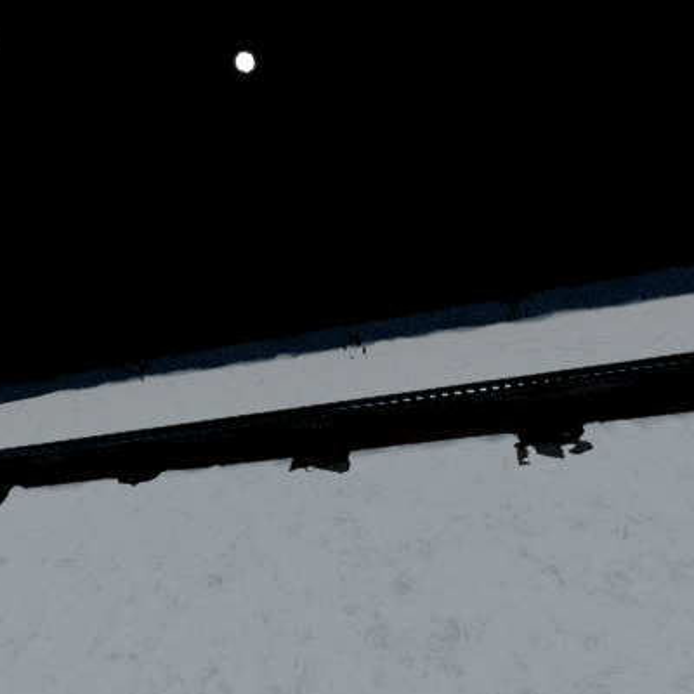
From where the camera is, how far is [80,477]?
109 inches

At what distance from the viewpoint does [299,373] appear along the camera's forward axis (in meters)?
3.42

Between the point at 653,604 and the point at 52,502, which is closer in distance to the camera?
the point at 653,604

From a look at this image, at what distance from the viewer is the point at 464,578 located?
1792mm

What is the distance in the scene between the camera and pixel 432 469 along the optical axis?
2231mm

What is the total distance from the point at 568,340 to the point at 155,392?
100 inches

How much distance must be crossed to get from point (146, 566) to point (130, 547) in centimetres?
15

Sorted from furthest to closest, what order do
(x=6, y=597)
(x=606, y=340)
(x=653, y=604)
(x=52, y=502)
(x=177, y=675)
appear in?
(x=606, y=340), (x=52, y=502), (x=6, y=597), (x=177, y=675), (x=653, y=604)

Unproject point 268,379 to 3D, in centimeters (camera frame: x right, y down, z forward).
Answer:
(-50, 19, 345)

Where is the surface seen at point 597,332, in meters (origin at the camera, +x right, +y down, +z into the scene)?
(1.27, -0.09, 2.97)

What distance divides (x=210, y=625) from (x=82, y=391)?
117 inches

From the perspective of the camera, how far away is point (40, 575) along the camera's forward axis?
7.24ft

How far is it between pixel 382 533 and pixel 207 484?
890mm

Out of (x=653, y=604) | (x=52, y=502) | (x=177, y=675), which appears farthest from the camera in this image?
(x=52, y=502)

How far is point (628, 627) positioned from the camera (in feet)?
4.99

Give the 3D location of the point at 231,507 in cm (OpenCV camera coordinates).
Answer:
(-48, 65, 232)

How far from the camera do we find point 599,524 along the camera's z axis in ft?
6.01

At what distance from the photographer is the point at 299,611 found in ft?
5.92

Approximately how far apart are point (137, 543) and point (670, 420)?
2.09m

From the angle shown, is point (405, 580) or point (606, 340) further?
point (606, 340)

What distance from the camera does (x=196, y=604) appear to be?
1903 millimetres

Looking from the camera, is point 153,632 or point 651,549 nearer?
point 651,549

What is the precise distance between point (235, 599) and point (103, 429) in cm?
175
